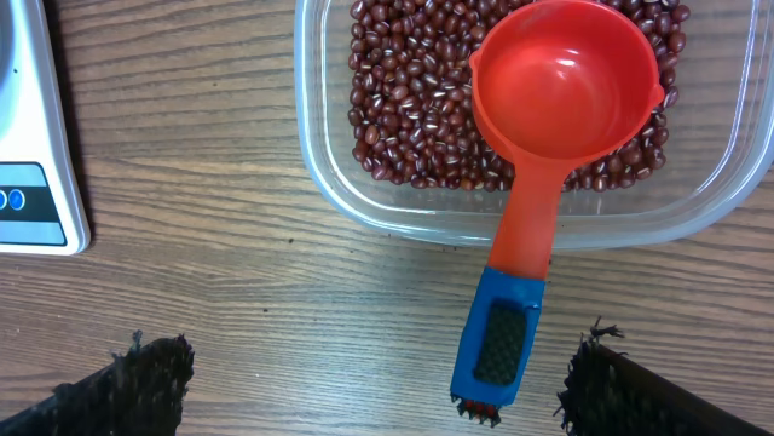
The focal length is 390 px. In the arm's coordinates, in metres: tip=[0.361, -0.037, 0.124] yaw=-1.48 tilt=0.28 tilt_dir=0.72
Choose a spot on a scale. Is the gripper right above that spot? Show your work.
Scale: at (44, 228)
Spot straight below the gripper: (423, 231)
Offset right in the image ~ -0.243 m
Offset up in the image ~ -0.007 m
Image right, in the arm's axes = (cos(yaw), sin(yaw)) = (cos(-1.48), sin(-1.48)) = (0.091, -0.996)
Image up, in the arm's axes = (-sin(yaw), cos(yaw)) = (0.996, 0.091)
Move = offset right * image right + offset up * image up = -0.243 * (0.091, -0.996) + (-0.007) * (0.996, 0.091) = (-0.029, 0.241) m
Target = tip + move = (0.361, -0.037) + (-0.029, 0.241) = (0.332, 0.204) m
Distance to move = sqrt((-0.029)**2 + 0.241**2) = 0.243 m
Lined up (within 0.02 m)? 0.243 >= 0.02, so no
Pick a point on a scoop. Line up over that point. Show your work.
Scoop: at (569, 92)
Spot straight below the gripper: (423, 231)
Offset right in the image ~ 0.060 m
Offset up in the image ~ 0.071 m
Image right, in the arm's axes = (cos(yaw), sin(yaw)) = (cos(-1.48), sin(-1.48)) = (0.091, -0.996)
Image up, in the arm's axes = (-sin(yaw), cos(yaw)) = (0.996, 0.091)
Move = offset right * image right + offset up * image up = 0.060 * (0.091, -0.996) + 0.071 * (0.996, 0.091) = (0.076, -0.053) m
Target = tip + move = (0.361, -0.037) + (0.076, -0.053) = (0.437, -0.090) m
Distance to move = sqrt(0.076**2 + (-0.053)**2) = 0.093 m
Lined up already (within 0.02 m)? 0.093 >= 0.02, so no
